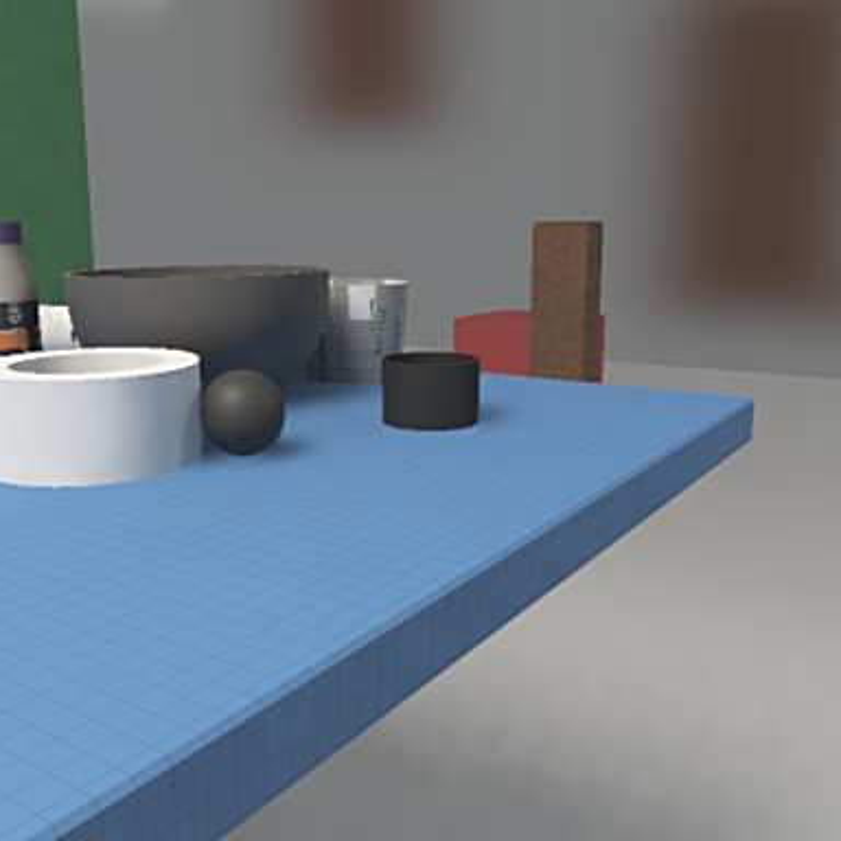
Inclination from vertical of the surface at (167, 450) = 0°
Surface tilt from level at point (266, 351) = 66°
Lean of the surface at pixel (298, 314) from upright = 8°
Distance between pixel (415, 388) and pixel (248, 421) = 11.1 centimetres
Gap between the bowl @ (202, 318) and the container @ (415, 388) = 5.5 centimetres
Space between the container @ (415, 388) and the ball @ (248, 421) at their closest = 7.7 centimetres
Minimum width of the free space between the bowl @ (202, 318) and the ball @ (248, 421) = 6.4 centimetres
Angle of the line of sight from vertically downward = 78°
